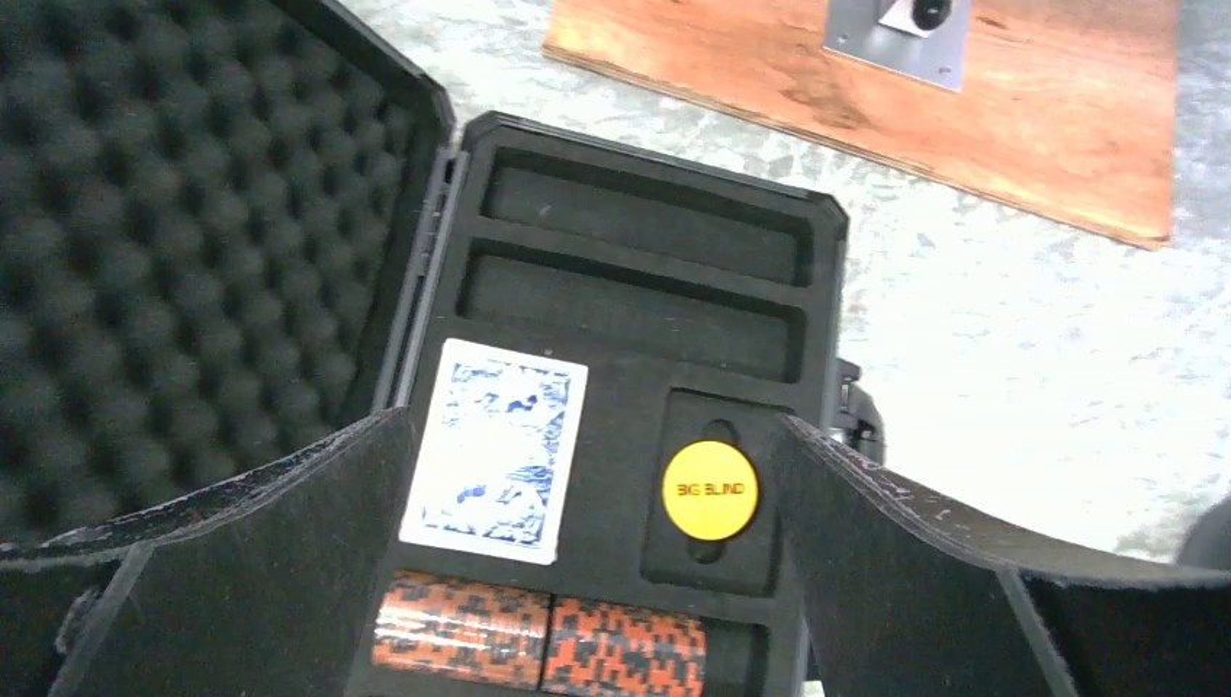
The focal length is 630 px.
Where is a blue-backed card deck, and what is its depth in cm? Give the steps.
Position in the image: (489, 487)
Endpoints: (476, 553), (516, 352)
Size in pixels = √((516 - 476)² + (553 - 352)²) = 205 px
Actual size ≈ 9.0 cm
Depth = focal length · actual size / size in pixels = 630 · 9.0 / 205 = 27.7 cm
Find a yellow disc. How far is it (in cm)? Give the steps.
Position in the image: (712, 492)
Endpoints: (710, 442), (710, 540)
Size in pixels = 540 - 442 = 98 px
Actual size ≈ 4.8 cm
Depth = focal length · actual size / size in pixels = 630 · 4.8 / 98 = 30.9 cm
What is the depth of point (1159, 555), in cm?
39.0
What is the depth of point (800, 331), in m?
0.327
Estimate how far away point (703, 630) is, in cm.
30.3
